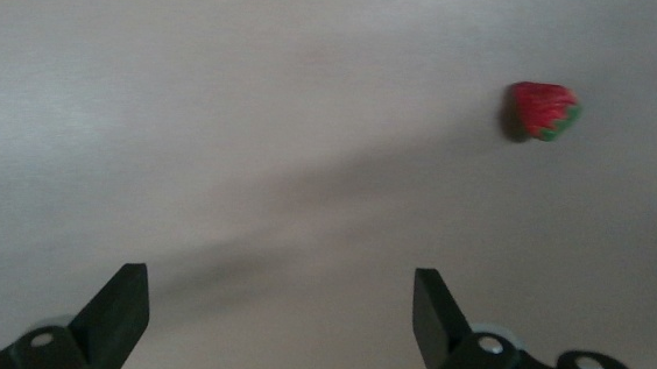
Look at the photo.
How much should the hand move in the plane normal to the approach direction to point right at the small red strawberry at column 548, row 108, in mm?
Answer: Shift 144 mm right and 62 mm up.
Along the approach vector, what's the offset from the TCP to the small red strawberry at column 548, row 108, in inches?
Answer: Approximately 3.7 in.
